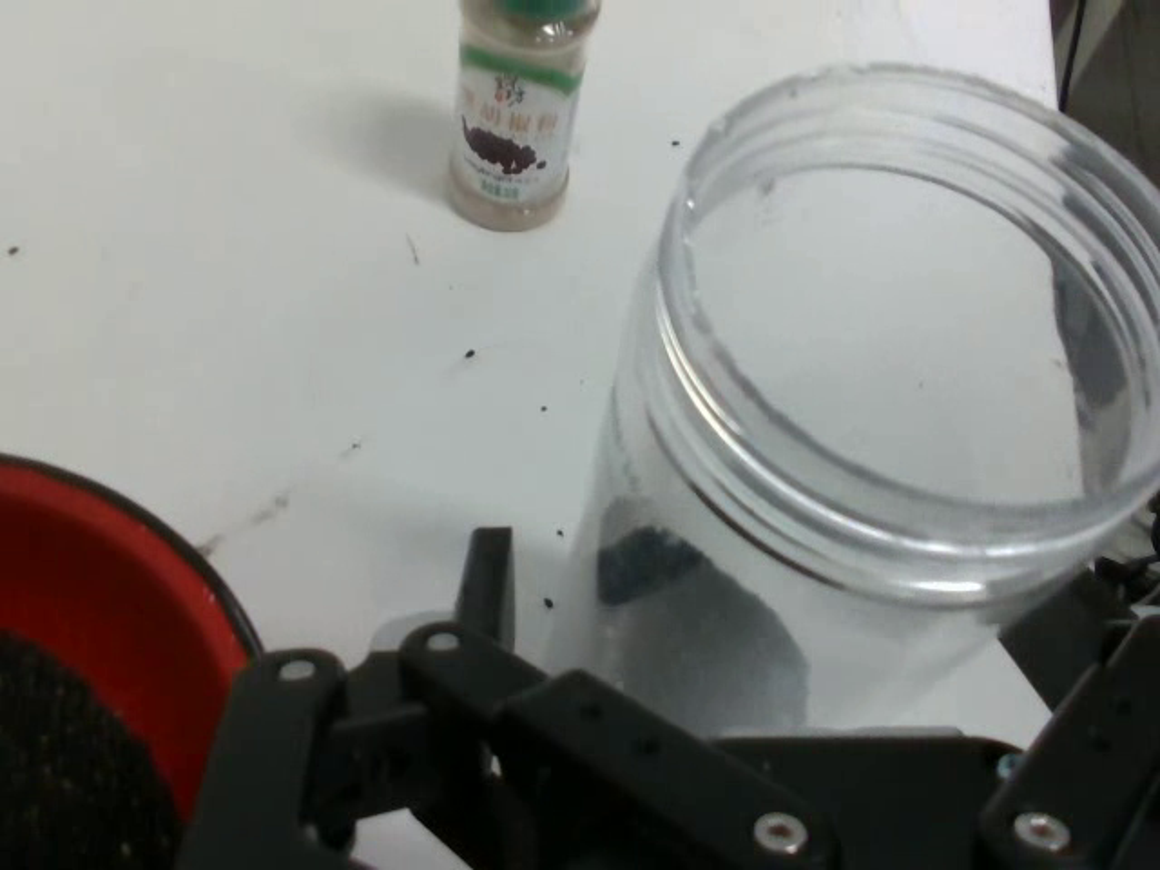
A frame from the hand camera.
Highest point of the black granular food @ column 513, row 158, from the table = 0.036 m
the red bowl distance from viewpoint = 0.230 m
